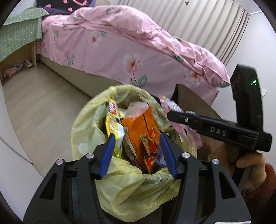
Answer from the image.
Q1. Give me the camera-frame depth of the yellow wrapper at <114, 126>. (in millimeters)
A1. I'd estimate 163 mm.

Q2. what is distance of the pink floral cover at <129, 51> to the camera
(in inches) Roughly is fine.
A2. Roughly 19 in.

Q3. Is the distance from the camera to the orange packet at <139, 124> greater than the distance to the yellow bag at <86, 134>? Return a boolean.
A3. true

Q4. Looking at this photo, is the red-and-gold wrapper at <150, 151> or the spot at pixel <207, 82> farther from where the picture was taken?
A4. The spot at pixel <207, 82> is deeper.

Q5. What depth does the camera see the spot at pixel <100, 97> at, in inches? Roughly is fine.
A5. Roughly 7 in from the viewpoint.

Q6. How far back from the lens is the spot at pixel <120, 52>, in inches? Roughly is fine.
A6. Its depth is about 20 in.

